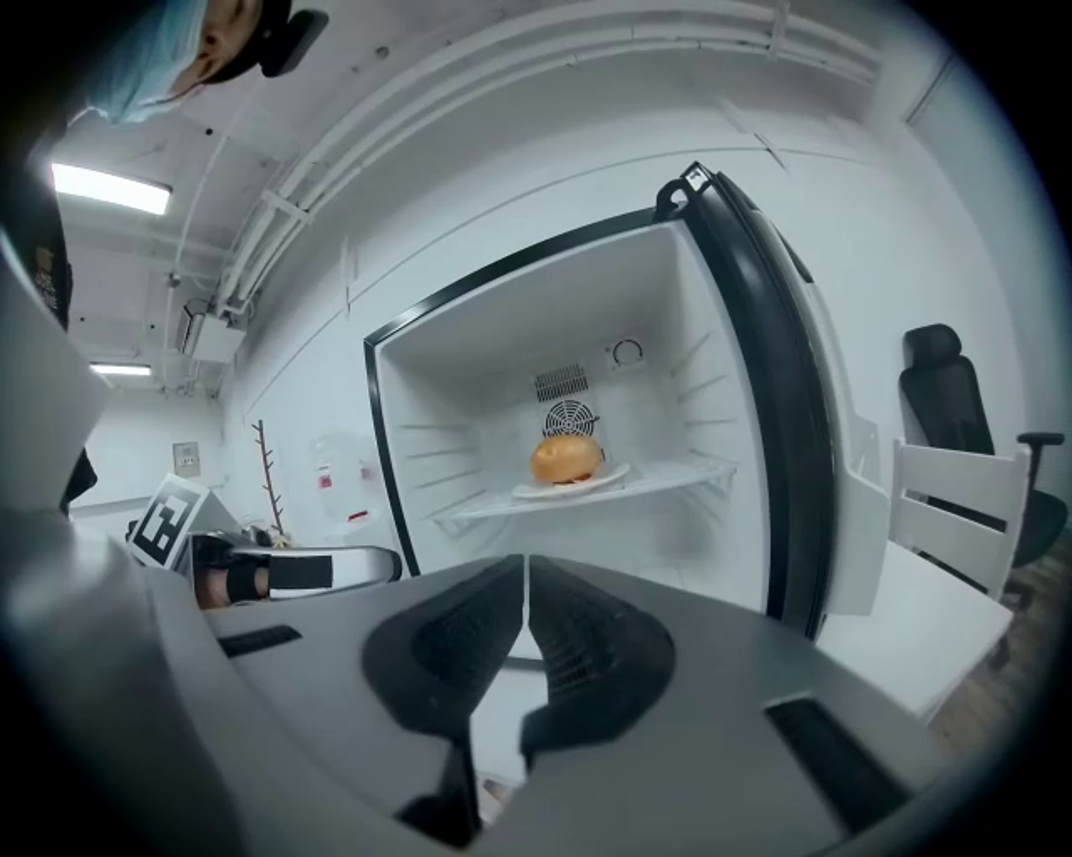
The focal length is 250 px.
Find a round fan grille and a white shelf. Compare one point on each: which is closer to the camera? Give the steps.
Round fan grille: at (572, 417), depth ~ 42.1 cm
White shelf: at (687, 482), depth ~ 21.9 cm
Compare the depths: 21.9 < 42.1
Closer: white shelf
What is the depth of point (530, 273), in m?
0.228
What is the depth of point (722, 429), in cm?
21.8
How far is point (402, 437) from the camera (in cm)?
30.6
